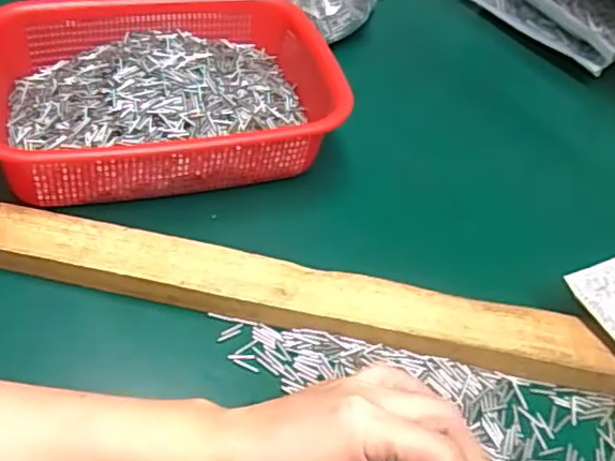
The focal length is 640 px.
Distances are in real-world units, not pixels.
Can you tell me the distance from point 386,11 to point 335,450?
0.574m

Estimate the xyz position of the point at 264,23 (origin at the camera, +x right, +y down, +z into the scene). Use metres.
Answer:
(-0.041, -0.198, 0.593)

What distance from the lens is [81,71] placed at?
542mm

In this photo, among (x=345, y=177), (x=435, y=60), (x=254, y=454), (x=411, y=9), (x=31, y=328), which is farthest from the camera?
(x=411, y=9)

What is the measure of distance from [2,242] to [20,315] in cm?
5.1

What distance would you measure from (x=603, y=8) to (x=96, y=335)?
575 mm

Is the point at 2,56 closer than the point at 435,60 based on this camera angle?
Yes

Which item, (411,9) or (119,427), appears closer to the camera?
(119,427)

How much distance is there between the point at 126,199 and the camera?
19.14 inches

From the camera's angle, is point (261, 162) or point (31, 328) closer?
point (31, 328)

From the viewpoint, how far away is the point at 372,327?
1.419 ft

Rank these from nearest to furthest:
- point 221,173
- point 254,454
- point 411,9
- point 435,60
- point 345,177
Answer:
point 254,454 → point 221,173 → point 345,177 → point 435,60 → point 411,9

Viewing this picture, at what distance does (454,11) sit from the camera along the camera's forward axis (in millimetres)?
779

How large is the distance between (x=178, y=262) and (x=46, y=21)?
268 mm

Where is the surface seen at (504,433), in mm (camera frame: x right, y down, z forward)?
(117, 121, 418)

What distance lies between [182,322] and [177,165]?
0.377 feet

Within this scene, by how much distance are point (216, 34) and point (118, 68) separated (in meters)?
0.116

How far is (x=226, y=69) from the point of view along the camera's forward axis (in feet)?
1.791

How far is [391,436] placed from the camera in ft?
0.967

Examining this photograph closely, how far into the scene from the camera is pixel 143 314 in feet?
1.417

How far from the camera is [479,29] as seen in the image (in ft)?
2.483

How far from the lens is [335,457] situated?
29.5cm

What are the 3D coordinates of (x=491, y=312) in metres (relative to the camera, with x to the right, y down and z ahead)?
(0.121, 0.053, 0.454)
